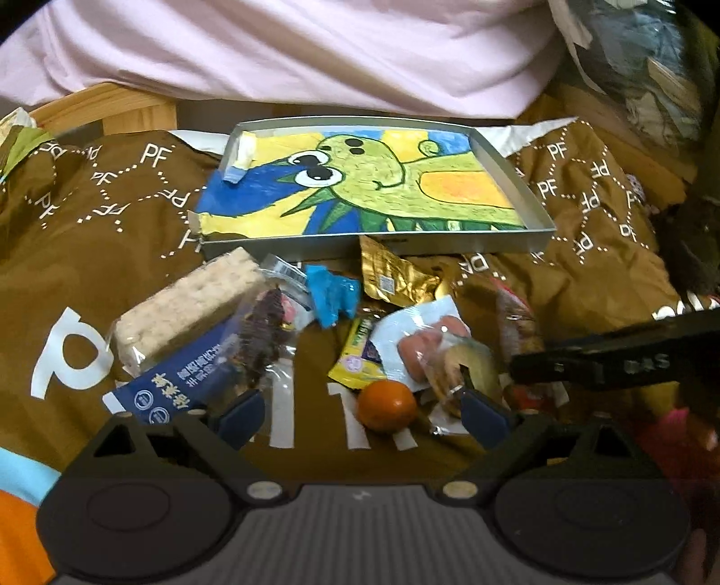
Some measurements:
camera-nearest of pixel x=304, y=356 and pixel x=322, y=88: pixel x=304, y=356
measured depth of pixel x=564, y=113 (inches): 20
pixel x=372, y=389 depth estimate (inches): 7
